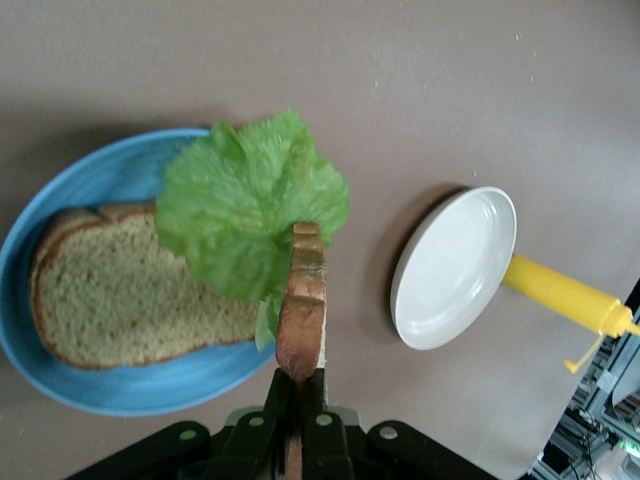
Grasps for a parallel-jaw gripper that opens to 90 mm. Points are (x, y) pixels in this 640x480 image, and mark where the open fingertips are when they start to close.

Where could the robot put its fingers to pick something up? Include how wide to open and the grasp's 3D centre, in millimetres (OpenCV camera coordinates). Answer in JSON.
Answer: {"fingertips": [[422, 202], [441, 250]], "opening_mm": 78, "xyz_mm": [113, -17, 402]}

